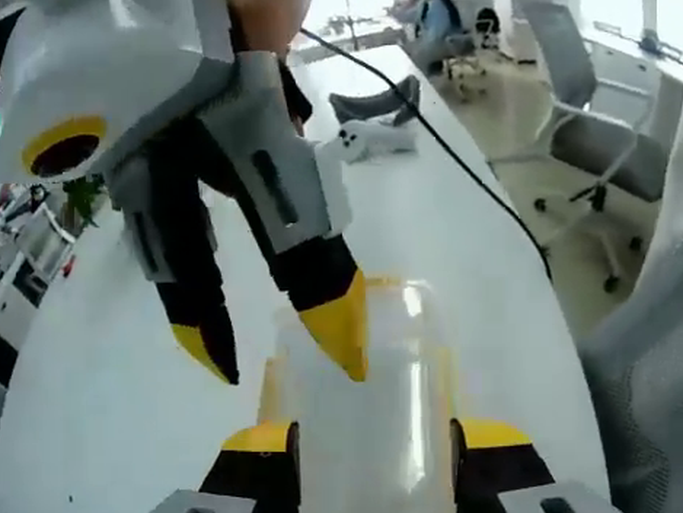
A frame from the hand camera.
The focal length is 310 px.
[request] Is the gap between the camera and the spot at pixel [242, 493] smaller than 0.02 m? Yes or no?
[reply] no
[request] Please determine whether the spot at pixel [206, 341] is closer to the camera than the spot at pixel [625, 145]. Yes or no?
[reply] yes
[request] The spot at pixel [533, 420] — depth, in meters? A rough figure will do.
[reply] 0.17 m
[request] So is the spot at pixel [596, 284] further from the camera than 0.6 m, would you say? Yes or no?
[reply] yes
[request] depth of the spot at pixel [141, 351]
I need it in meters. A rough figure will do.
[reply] 0.33 m
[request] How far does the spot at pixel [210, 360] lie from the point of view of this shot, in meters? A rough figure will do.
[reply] 0.14 m
